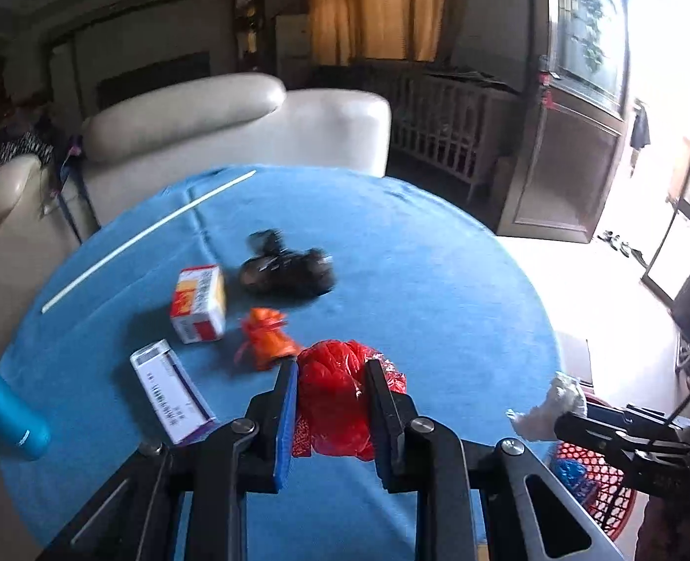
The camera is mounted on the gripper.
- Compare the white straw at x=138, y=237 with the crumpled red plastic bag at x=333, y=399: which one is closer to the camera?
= crumpled red plastic bag
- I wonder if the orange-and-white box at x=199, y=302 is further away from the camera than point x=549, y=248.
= no
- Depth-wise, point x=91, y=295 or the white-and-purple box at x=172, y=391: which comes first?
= white-and-purple box at x=172, y=391
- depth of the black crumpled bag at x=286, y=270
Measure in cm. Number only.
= 34.5
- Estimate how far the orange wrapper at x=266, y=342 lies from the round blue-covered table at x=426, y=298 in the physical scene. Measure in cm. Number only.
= 20.5
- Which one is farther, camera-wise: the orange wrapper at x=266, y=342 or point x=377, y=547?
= orange wrapper at x=266, y=342
